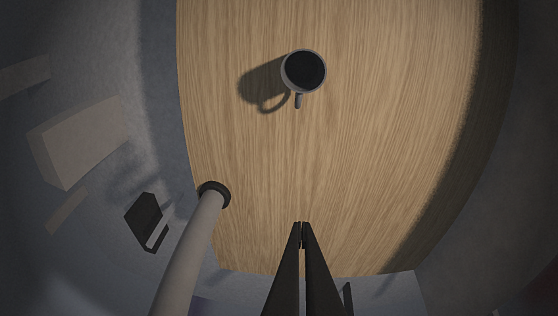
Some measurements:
In camera coordinates, the mug near (x=303, y=72) has a depth of 35.6 centimeters.
The 3D distance between the point at (x=460, y=100) and the mug near (x=303, y=72) comes to 40.6 centimeters.
In camera coordinates, the point at (x=460, y=100) has a depth of 33.8 centimeters.
The point at (x=381, y=122) lies at roughly 39.4 centimeters from the camera.
In the comparison between the point at (x=213, y=166) and the point at (x=369, y=81), the closer to the camera is the point at (x=369, y=81).
In camera coordinates, the point at (x=191, y=86) has a depth of 38.5 centimeters.
The vector from the point at (x=410, y=264) to the point at (x=381, y=122) has a length of 75.6 centimeters.
